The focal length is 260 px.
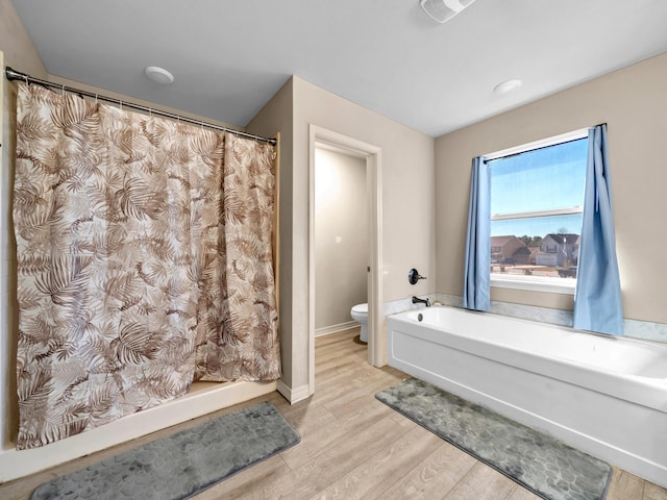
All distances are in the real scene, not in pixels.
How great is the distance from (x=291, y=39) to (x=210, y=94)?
38.0 inches

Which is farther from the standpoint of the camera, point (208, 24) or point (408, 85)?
point (408, 85)

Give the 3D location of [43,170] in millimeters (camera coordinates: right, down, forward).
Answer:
(-1529, -420, 1365)

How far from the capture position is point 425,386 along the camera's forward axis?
211 centimetres

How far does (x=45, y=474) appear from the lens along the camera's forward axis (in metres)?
1.34

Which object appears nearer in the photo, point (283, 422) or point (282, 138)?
point (283, 422)

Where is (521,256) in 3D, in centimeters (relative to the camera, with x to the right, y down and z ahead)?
(179, 6, 247)

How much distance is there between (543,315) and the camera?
7.30 ft

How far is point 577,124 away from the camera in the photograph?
202 cm

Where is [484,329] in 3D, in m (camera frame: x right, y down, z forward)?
(1.47, 0.78, 2.52)

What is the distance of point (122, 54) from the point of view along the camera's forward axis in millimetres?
1691

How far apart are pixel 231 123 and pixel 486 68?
7.56ft

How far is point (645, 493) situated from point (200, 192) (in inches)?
116

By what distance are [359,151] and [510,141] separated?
4.64 feet

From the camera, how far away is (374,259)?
246 cm

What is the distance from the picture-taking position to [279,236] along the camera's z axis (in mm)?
2076

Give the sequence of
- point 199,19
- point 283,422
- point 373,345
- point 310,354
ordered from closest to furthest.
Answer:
point 199,19, point 283,422, point 310,354, point 373,345

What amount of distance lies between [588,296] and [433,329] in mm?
1145

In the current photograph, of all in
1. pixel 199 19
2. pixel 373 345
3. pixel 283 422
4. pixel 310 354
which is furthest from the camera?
pixel 373 345

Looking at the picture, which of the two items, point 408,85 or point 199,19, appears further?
point 408,85

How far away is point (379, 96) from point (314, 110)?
23.7 inches

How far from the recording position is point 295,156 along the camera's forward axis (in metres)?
1.92

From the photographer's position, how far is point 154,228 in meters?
1.69
